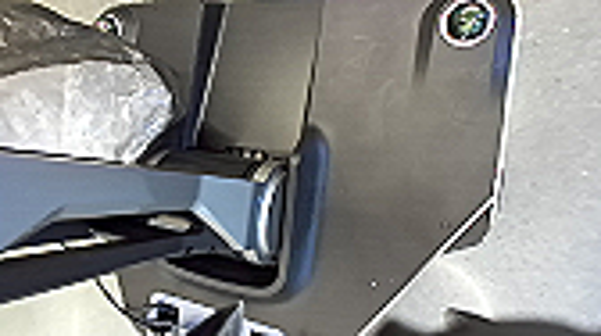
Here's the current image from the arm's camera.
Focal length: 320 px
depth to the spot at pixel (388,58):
39.4 centimeters.
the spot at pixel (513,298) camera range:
60.4 centimeters.
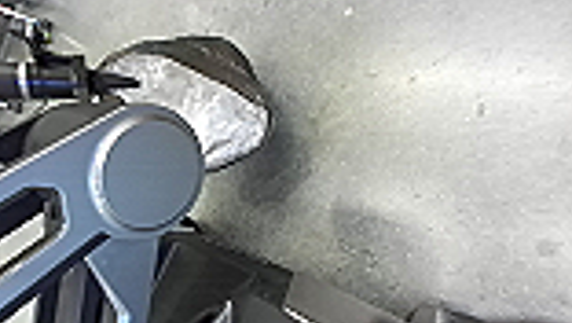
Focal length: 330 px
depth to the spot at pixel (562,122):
46.4 centimeters.
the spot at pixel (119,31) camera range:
144.9 centimeters.
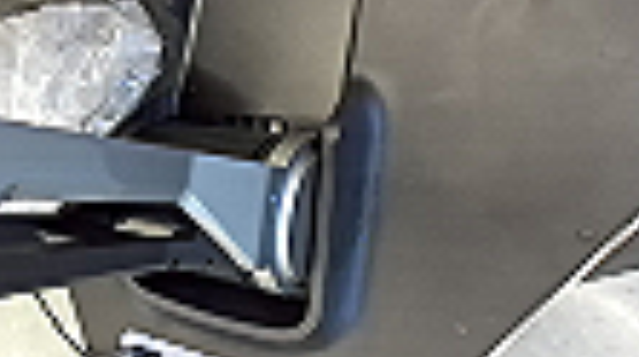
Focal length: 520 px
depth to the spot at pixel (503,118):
38.7 centimeters.
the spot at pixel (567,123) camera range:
37.5 centimeters.
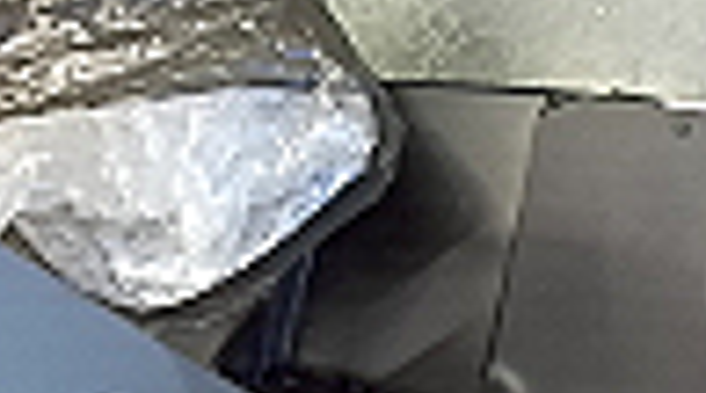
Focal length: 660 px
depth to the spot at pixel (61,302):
20.3 centimeters.
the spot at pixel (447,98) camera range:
52.9 centimeters.
